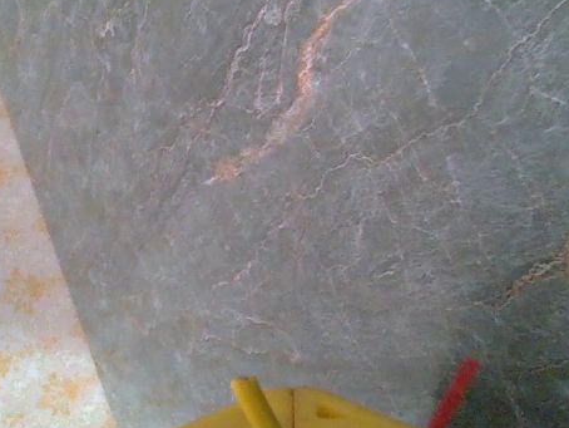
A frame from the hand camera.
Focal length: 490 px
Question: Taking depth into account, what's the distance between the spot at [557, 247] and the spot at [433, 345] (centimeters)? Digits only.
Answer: 6.4

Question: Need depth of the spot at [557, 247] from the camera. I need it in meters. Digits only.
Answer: 0.135

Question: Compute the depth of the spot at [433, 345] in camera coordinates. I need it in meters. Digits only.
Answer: 0.180

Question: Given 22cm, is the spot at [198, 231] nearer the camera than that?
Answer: No.

